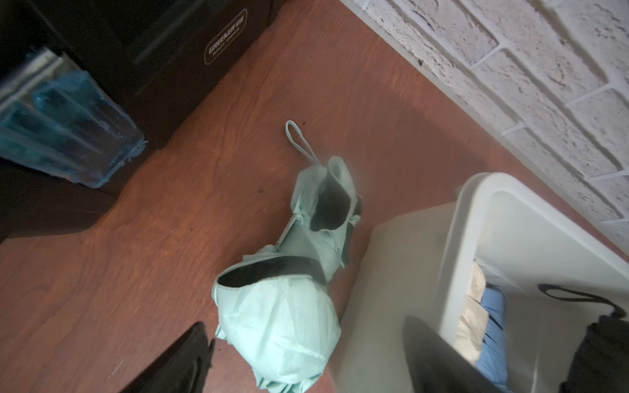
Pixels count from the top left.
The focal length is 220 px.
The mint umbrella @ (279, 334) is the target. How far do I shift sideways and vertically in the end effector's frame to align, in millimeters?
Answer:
left by 21 millimeters; down by 57 millimeters
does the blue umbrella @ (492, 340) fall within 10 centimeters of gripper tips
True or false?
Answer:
false
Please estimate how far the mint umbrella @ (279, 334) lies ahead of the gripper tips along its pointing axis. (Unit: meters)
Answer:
0.036 meters
